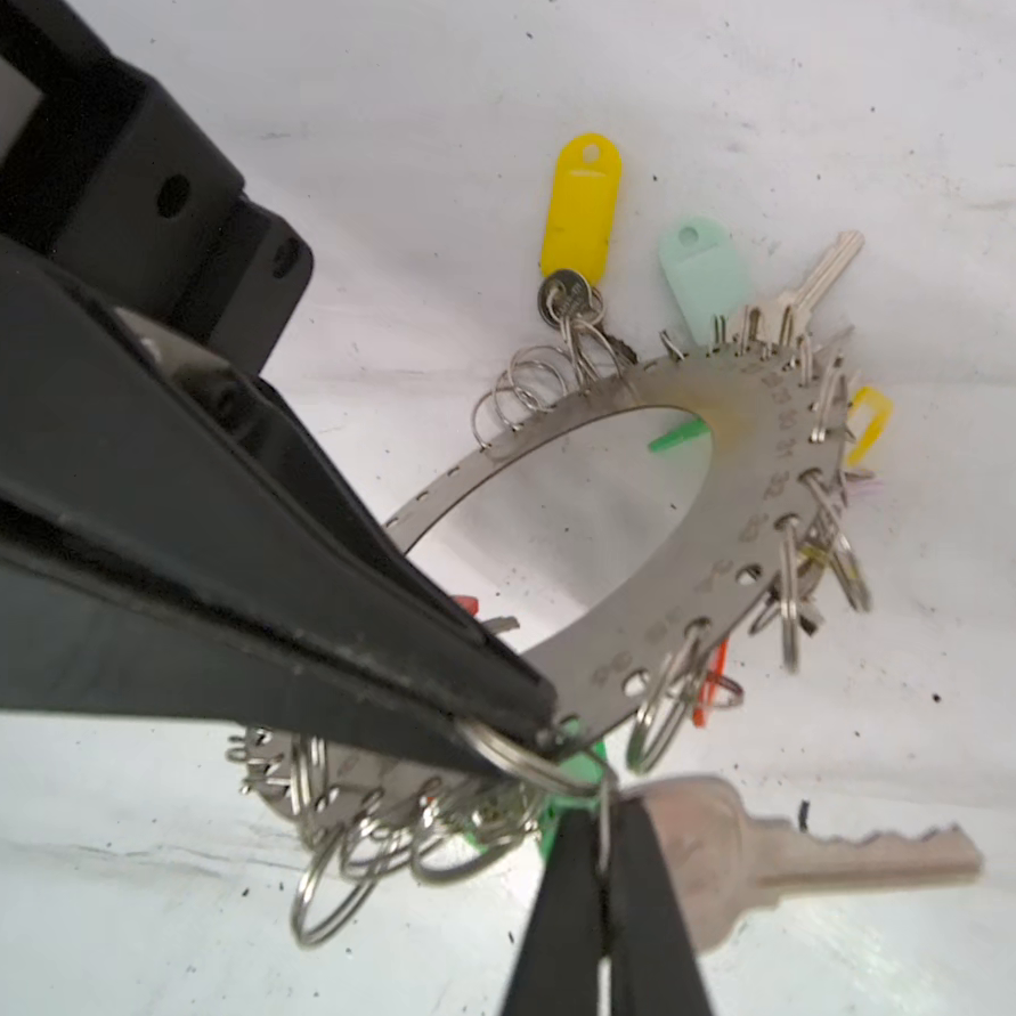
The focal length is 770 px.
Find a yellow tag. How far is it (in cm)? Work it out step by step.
Pixel: (586, 171)
Edges: (571, 270), (594, 134)
Span in the image = √((594 - 571)² + (270 - 134)²) = 138 px
Actual span ≈ 4.3 cm
Distance = focal length · actual span / span in the image = 770 · 4.3 / 138 = 24.0 cm
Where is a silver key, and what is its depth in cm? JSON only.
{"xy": [738, 861], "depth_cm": 9.3}
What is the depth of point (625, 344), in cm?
23.9
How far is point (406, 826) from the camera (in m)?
0.111
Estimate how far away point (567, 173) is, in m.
0.246
